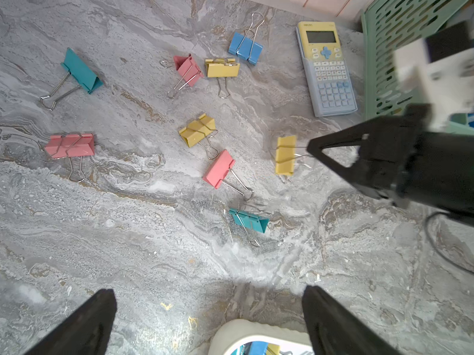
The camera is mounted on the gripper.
Turned upside down by a half turn, would the image show the calculator located at [331, 91] in its right half?
No.
Suppose the calculator located at [331, 91] gets bumped leftward in the photo. Does that move it toward the centre?
Yes.
To carry something from the teal binder clip located at [86, 78] over to the yellow clip located at [286, 157], which direction in the camera image does the arm travel, left or right?
Right.
Suppose the yellow clip located at [286, 157] is centered in the frame; which way should the camera turn to center the teal binder clip located at [86, 78] instead, left or right?
Left.
